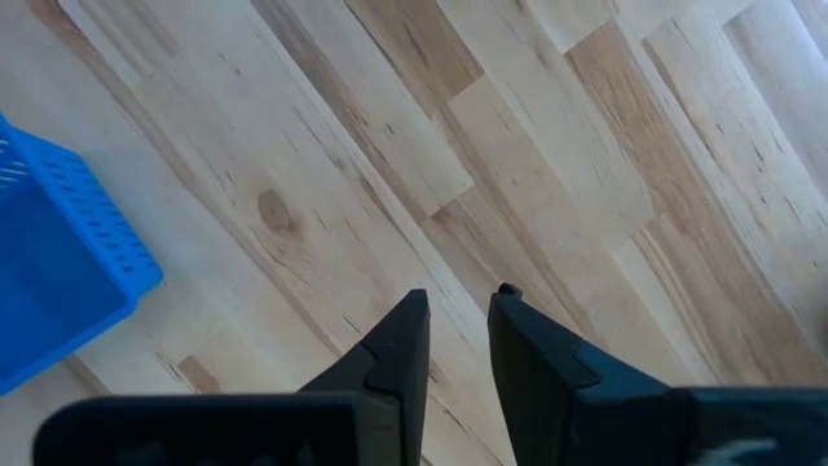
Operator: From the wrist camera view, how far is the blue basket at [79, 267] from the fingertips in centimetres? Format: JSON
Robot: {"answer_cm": 25.6}
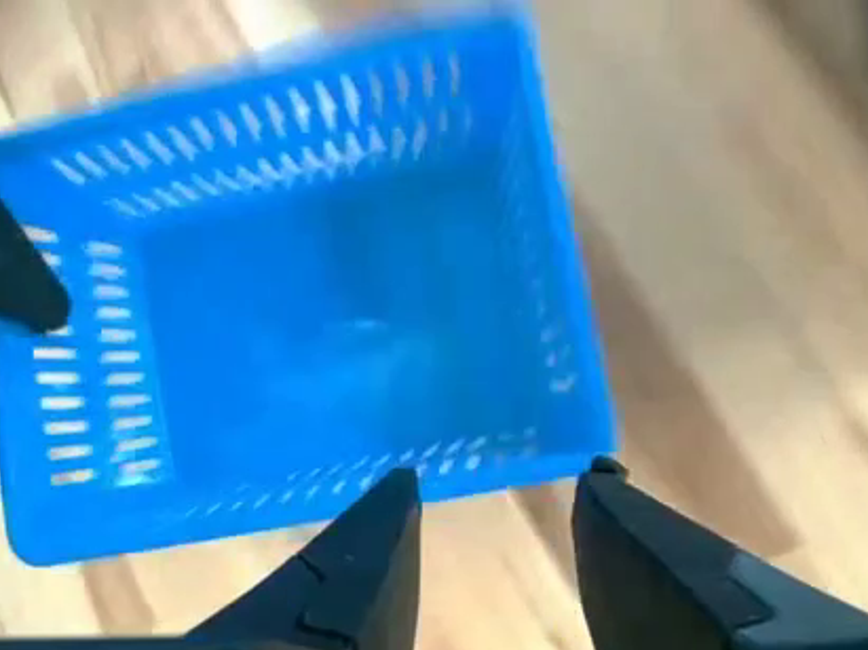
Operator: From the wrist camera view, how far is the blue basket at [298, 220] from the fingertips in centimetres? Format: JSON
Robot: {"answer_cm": 18.2}
